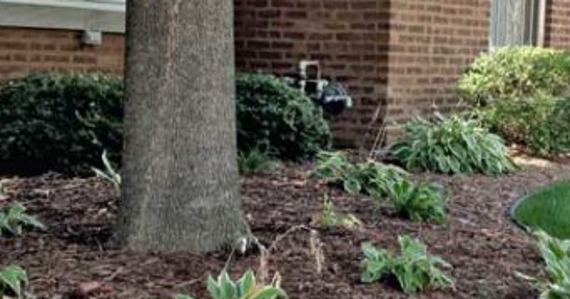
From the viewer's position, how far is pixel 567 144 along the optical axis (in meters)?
8.78

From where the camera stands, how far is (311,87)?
8738mm

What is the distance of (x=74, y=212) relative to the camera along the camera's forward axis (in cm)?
514

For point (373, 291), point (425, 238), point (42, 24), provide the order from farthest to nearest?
1. point (42, 24)
2. point (425, 238)
3. point (373, 291)

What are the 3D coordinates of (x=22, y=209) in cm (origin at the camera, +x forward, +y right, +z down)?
(476, -107, 25)

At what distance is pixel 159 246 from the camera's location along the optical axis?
4.19 m

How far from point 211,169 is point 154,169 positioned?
0.68 feet

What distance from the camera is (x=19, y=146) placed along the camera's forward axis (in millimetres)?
6604

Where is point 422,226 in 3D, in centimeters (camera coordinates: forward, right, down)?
(515, 63, 35)

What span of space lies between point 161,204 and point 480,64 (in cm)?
557

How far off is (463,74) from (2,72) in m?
3.74

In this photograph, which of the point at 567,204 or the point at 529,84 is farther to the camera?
the point at 529,84

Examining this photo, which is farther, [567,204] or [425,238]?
[567,204]

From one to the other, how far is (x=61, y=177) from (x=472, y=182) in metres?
2.47

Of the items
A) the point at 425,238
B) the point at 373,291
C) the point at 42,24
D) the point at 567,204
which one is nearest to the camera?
the point at 373,291

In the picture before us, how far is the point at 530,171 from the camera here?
25.7 ft

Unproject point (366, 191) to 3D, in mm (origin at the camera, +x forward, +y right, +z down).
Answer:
(5921, 431, 220)

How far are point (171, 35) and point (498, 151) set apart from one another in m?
3.96

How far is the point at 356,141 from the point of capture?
886 cm

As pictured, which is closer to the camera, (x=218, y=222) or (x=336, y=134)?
(x=218, y=222)

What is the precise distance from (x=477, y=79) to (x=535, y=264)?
4665mm

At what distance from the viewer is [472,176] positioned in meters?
7.25

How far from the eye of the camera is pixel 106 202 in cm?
536
